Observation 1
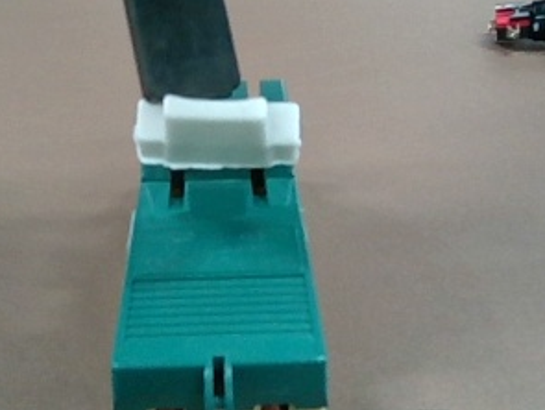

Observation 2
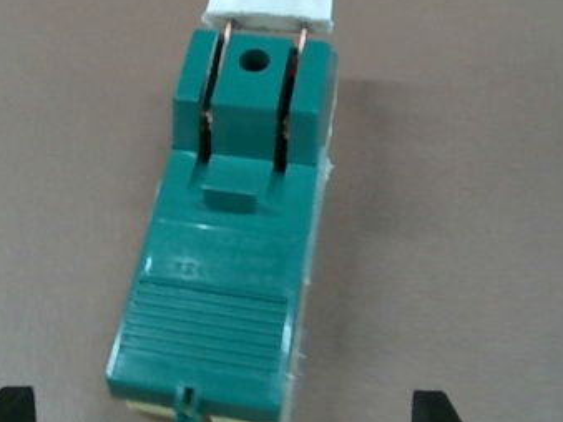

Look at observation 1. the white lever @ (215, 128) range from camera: 18.4 centimetres
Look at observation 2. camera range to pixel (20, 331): 19.2 centimetres
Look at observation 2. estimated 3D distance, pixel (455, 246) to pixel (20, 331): 13.5 centimetres
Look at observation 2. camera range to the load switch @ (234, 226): 17.2 centimetres
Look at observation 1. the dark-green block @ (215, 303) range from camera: 15.6 centimetres
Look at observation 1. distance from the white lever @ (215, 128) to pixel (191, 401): 7.1 centimetres
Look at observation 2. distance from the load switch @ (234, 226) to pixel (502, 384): 8.6 centimetres
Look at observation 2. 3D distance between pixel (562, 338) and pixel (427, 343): 3.8 centimetres
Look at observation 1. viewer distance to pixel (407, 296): 20.5 centimetres
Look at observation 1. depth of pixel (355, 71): 35.0 centimetres
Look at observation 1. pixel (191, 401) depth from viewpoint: 14.5 centimetres
